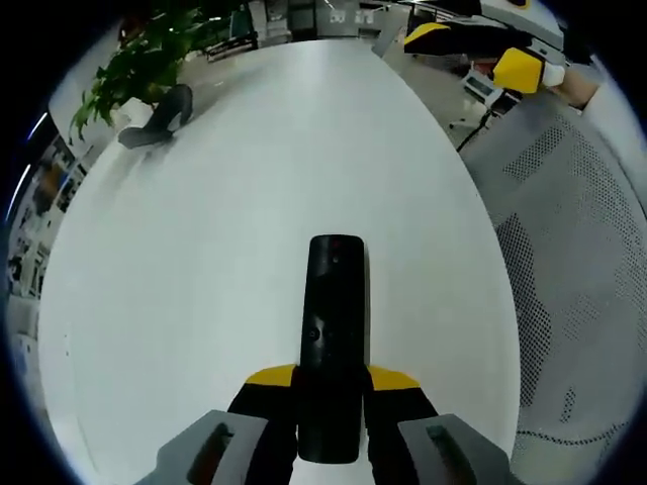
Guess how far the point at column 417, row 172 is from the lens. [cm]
I'd say 19.2 cm.
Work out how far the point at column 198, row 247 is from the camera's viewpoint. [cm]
It's about 16.1 cm away.
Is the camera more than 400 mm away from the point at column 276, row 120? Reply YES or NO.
NO.
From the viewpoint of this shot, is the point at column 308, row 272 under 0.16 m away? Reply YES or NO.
YES.
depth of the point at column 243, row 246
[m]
Around 0.159 m.
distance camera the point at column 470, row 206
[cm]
Estimated at 17.5 cm.
